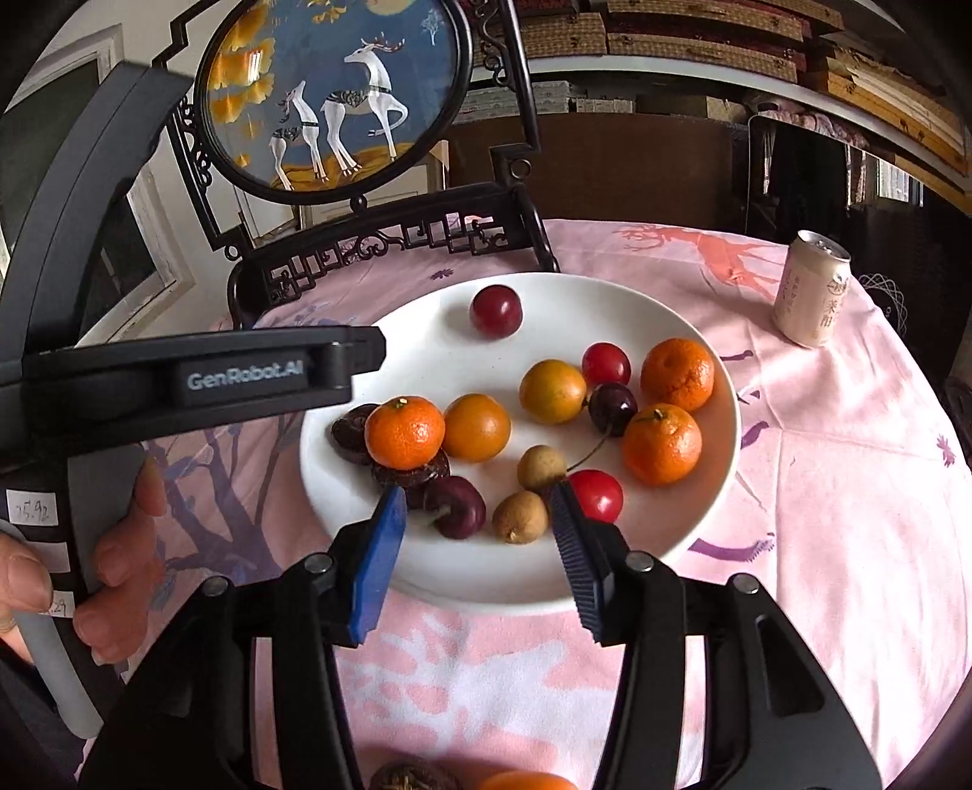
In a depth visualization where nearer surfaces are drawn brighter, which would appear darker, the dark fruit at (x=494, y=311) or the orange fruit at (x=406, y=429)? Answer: the dark fruit
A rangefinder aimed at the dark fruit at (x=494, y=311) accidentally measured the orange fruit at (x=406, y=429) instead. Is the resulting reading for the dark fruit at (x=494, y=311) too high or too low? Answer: too low
